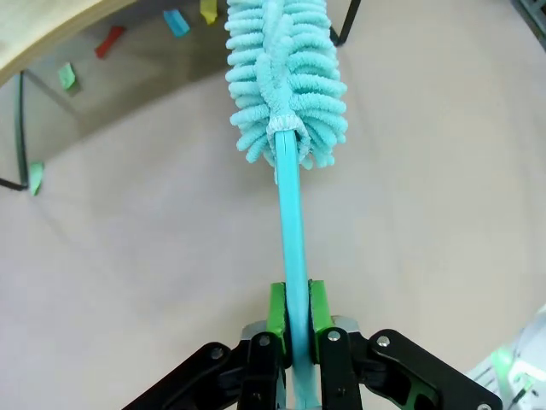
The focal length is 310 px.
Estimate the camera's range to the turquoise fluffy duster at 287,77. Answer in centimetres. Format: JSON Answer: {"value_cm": 13.2}
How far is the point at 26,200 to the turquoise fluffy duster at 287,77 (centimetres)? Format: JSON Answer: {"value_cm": 32.1}
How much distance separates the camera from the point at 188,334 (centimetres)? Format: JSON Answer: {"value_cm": 26.1}
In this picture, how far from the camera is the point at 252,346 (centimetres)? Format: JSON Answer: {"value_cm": 10.0}
